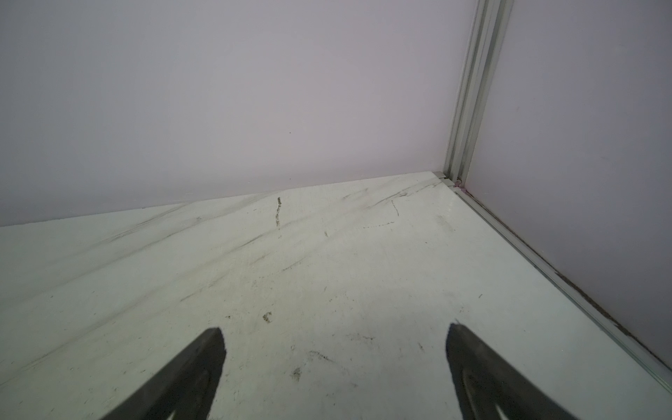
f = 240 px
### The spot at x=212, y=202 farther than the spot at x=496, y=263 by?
12.7 centimetres

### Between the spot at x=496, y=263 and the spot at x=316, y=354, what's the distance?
21.0 centimetres

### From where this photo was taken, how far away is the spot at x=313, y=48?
33.0 centimetres

